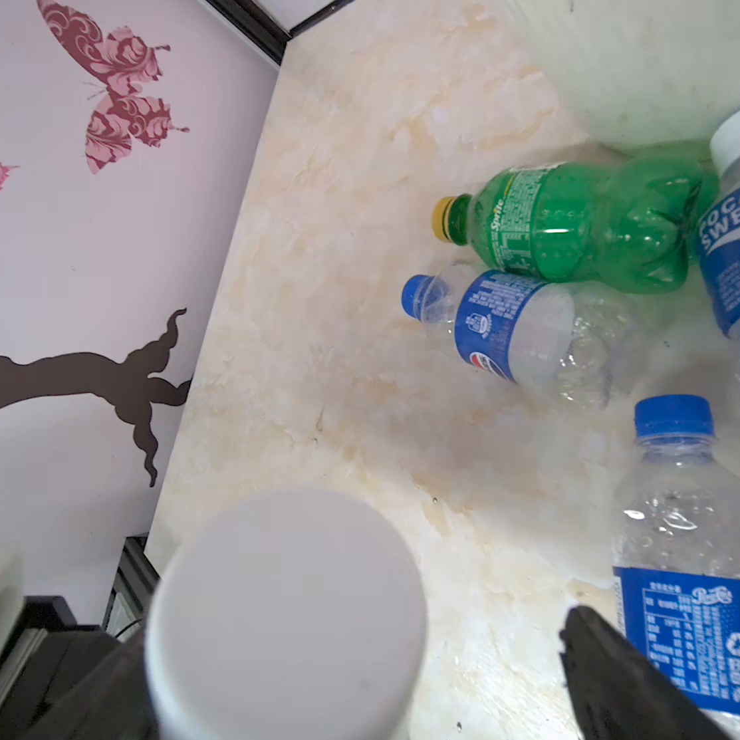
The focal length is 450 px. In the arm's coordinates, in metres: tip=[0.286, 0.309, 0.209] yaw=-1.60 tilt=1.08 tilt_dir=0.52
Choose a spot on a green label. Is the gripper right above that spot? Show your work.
Green label: pixel (514, 209)
Going straight down, the gripper lands at: (364, 634)
Gap right in the image ≈ -0.003 m
Gap up in the image ≈ 0.186 m
Image right, in the arm's axes = (cos(yaw), sin(yaw)) = (cos(-1.60), sin(-1.60)) = (-0.029, -1.000)
Image up, in the arm's axes = (-sin(yaw), cos(yaw)) = (1.000, -0.029)
Move = gap right × image right + gap up × image up = -0.003 × (-0.029, -1.000) + 0.186 × (1.000, -0.029) = (0.186, -0.002) m
Goal = tip + move = (0.286, 0.309) + (0.186, -0.002) = (0.472, 0.307) m
Distance to move = √(0.186² + (-0.002)²) = 0.186 m
Lined up (within 0.02 m)? 0.186 ≥ 0.02, so no
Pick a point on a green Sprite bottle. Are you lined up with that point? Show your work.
Green Sprite bottle: pixel (558, 223)
Going straight down, the gripper lands at: (364, 634)
Gap right in the image ≈ 0.016 m
Gap up in the image ≈ 0.169 m
Image right, in the arm's axes = (cos(yaw), sin(yaw)) = (cos(-1.60), sin(-1.60)) = (-0.029, -1.000)
Image up, in the arm's axes = (-sin(yaw), cos(yaw)) = (1.000, -0.029)
Move = gap right × image right + gap up × image up = 0.016 × (-0.029, -1.000) + 0.169 × (1.000, -0.029) = (0.169, -0.021) m
Goal = tip + move = (0.286, 0.309) + (0.169, -0.021) = (0.455, 0.288) m
Distance to move = √(0.169² + (-0.021)²) = 0.170 m
Lined up (within 0.02 m)? 0.170 ≥ 0.02, so no
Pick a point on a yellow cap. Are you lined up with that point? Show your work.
Yellow cap: pixel (447, 201)
Going straight down, the gripper lands at: (364, 634)
Gap right in the image ≈ -0.056 m (as if seen from straight overhead; perspective puts the point's pixel right of the landing spot)
Gap up in the image ≈ 0.236 m
Image right, in the arm's axes = (cos(yaw), sin(yaw)) = (cos(-1.60), sin(-1.60)) = (-0.029, -1.000)
Image up, in the arm's axes = (-sin(yaw), cos(yaw)) = (1.000, -0.029)
Move = gap right × image right + gap up × image up = -0.056 × (-0.029, -1.000) + 0.236 × (1.000, -0.029) = (0.238, 0.049) m
Goal = tip + move = (0.286, 0.309) + (0.238, 0.049) = (0.524, 0.358) m
Distance to move = √(0.238² + 0.049²) = 0.243 m
Lined up (within 0.02 m)? 0.243 ≥ 0.02, so no
